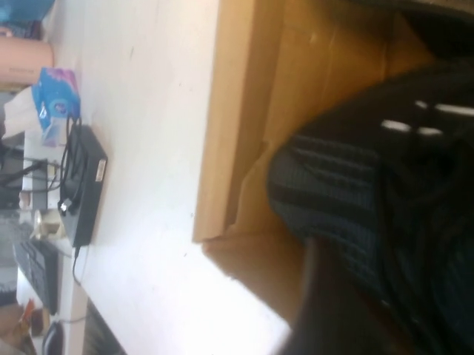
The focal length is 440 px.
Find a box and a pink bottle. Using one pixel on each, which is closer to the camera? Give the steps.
Box: pixel (293, 57), depth ≈ 24.3 cm
Pink bottle: pixel (24, 57), depth ≈ 96.7 cm
Compare the depths: 24.3 < 96.7
Closer: box
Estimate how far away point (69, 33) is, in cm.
88.7
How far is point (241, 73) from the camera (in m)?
0.228
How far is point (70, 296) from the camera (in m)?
0.948
